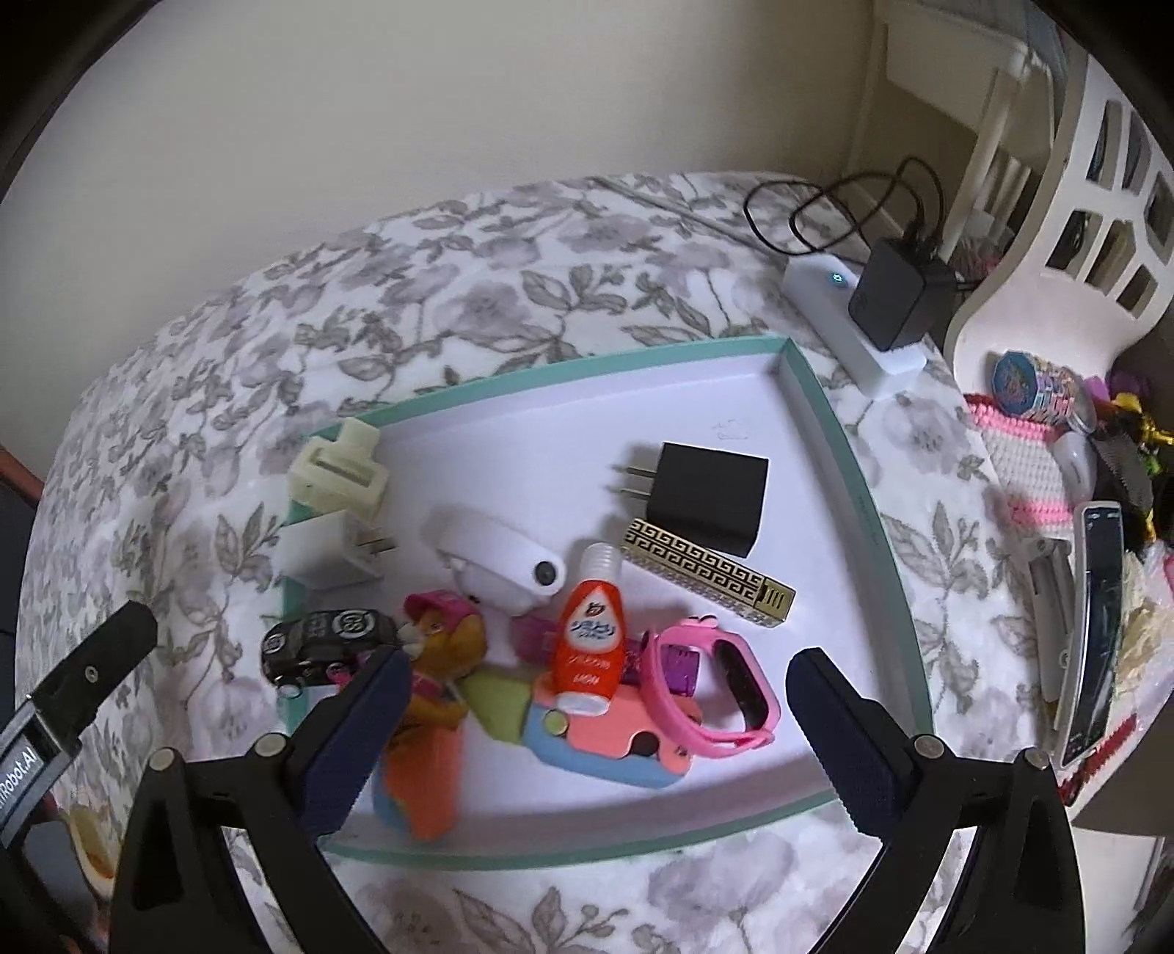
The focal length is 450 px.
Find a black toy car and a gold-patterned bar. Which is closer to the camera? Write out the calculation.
Black toy car: pixel (323, 635), depth ≈ 16.6 cm
Gold-patterned bar: pixel (708, 572), depth ≈ 18.9 cm
Comparison: 16.6 < 18.9
Closer: black toy car
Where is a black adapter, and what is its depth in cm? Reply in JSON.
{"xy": [899, 293], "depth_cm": 18.7}
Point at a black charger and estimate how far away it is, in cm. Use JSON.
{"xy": [708, 488], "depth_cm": 19.6}
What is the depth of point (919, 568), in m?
0.20
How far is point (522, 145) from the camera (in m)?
0.35
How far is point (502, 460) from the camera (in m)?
0.24
